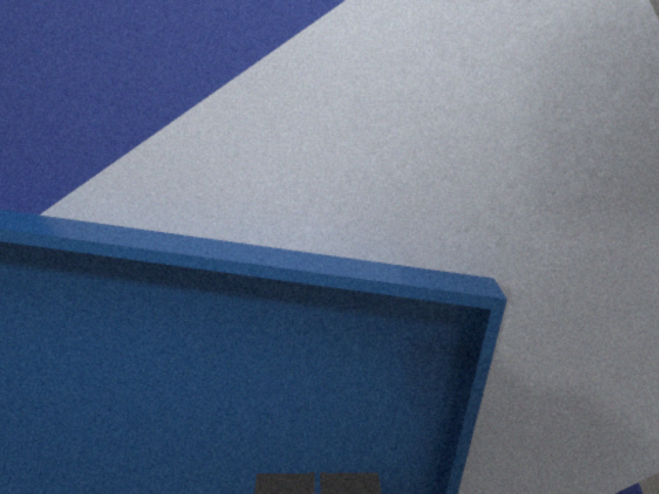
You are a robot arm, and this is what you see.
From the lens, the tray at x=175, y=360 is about 12.7 inches away.
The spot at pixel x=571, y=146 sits 11.5 inches from the camera.
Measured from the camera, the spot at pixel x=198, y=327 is 12.4 inches away.
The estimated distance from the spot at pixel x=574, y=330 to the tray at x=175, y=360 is 7.6 inches.
